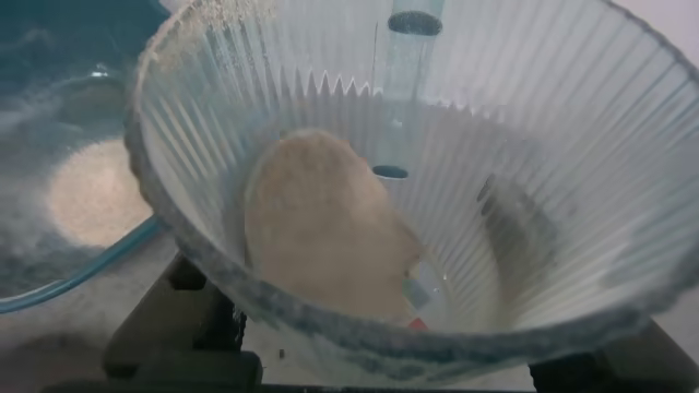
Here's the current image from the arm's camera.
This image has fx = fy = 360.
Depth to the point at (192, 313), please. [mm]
74 millimeters
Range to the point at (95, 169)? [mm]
267 millimeters
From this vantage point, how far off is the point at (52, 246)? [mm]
237 millimeters
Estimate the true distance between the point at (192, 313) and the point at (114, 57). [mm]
297 millimeters
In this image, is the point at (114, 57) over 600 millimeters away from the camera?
nope
